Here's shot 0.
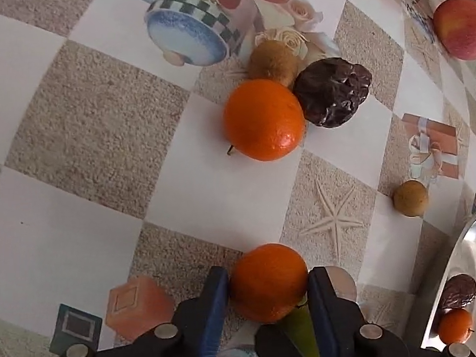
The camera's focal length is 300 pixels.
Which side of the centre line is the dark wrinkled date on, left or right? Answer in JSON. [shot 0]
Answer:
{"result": "right"}
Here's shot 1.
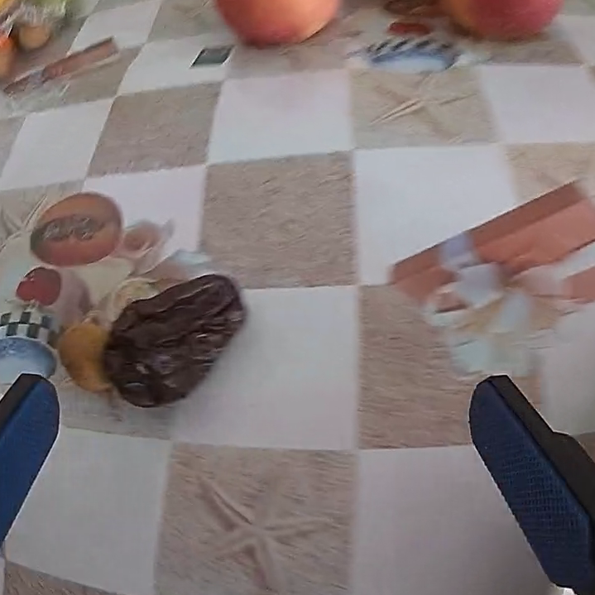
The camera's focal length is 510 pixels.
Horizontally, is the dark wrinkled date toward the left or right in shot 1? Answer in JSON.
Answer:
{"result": "left"}
